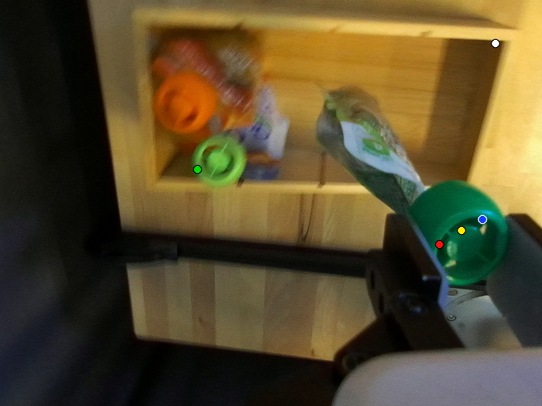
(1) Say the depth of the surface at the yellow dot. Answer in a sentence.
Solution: The estimated depth of the surface at the yellow dot from the camera is 15.1 cm.
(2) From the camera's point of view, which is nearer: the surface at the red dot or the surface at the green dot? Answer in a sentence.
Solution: Of the surface at the red dot and the surface at the green dot, nearest the camera position is the surface at the red dot.
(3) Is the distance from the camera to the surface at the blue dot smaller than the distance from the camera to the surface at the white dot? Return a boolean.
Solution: true
